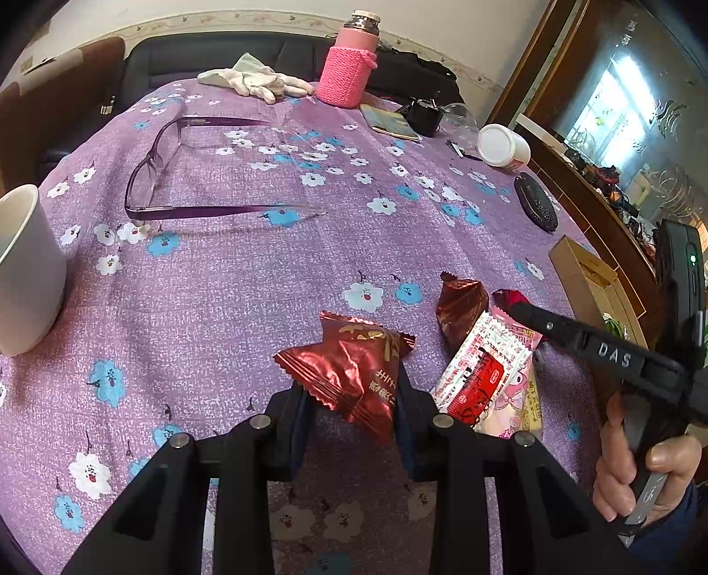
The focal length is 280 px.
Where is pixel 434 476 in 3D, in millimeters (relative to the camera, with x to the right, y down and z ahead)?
(24, 55, 64)

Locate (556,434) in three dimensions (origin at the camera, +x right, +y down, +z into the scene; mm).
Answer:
(155, 110, 143)

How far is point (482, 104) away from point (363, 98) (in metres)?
1.539

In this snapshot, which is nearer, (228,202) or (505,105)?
(228,202)

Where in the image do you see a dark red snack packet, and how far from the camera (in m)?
(354, 367), 0.099 m

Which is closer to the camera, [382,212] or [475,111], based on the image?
[382,212]

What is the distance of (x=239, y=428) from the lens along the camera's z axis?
0.072 m

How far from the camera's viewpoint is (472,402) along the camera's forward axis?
119mm

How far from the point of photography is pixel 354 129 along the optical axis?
0.332 m

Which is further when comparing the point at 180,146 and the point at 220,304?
the point at 180,146

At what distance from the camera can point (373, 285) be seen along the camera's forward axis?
17.3 centimetres

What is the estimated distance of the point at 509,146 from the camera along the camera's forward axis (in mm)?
392

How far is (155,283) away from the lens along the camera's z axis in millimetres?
126

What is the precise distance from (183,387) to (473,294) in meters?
0.162

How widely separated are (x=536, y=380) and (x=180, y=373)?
0.768ft

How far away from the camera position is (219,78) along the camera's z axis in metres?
0.324

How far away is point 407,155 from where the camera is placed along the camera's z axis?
1.008 feet

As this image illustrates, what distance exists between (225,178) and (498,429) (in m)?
0.259
